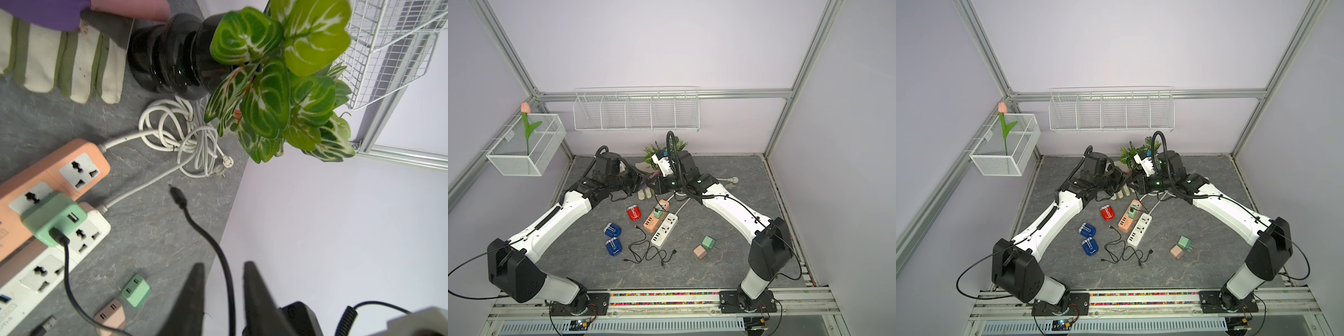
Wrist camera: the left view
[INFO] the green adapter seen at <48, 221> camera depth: 17.7 cm
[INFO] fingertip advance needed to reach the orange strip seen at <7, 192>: 9.1 cm
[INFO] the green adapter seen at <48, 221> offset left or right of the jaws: 16.2 cm left
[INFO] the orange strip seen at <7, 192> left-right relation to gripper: left
